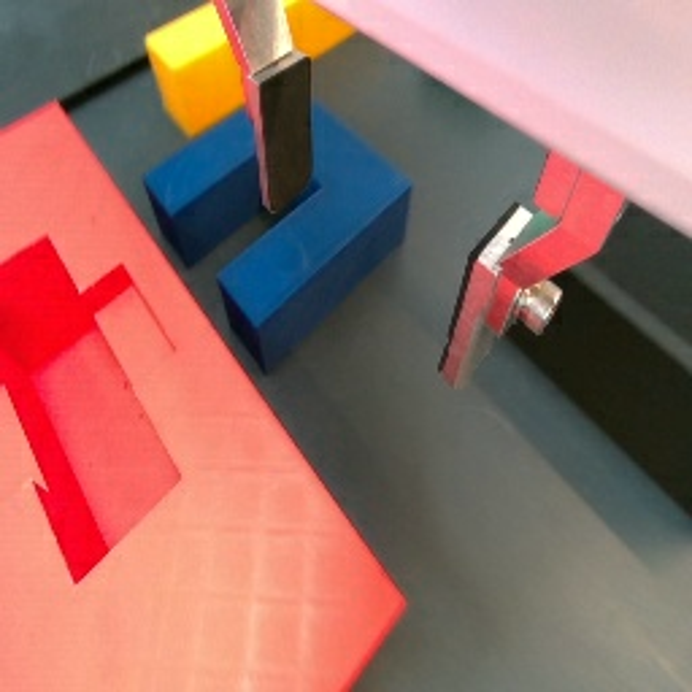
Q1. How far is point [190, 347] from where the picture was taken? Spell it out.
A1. one hundred forty-five millimetres

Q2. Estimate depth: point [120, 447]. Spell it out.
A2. one hundred seventy-nine millimetres

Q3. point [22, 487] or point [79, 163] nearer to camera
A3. point [22, 487]

